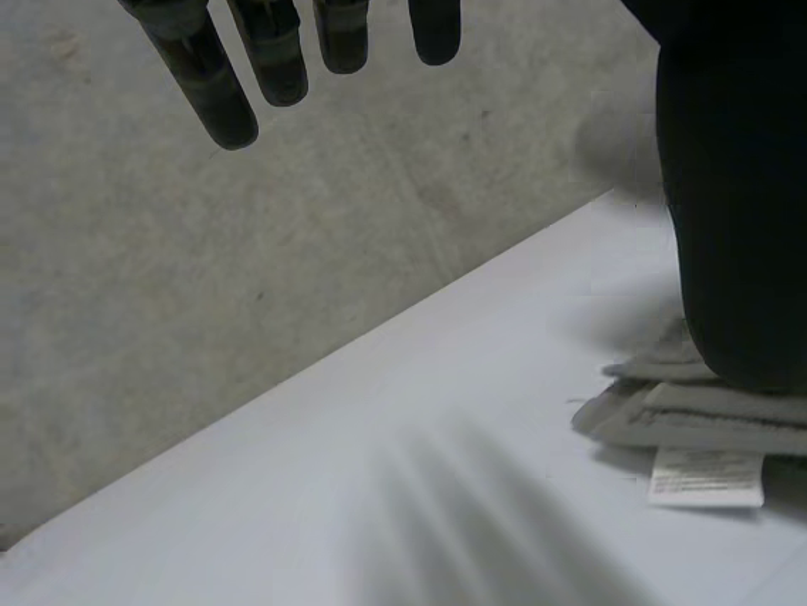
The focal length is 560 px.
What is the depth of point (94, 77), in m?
0.563
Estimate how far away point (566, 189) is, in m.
0.755
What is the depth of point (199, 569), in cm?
34.1
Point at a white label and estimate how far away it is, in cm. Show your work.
Location: (706, 475)
Opposite edges: (650, 476), (762, 483)
Size in the image = √((762 − 650)² + (483 − 476)²) = 112 px
True size ≈ 4.3 cm
Depth = focal length × true size / size in the image = 560 × 4.3 / 112 = 21.5 cm
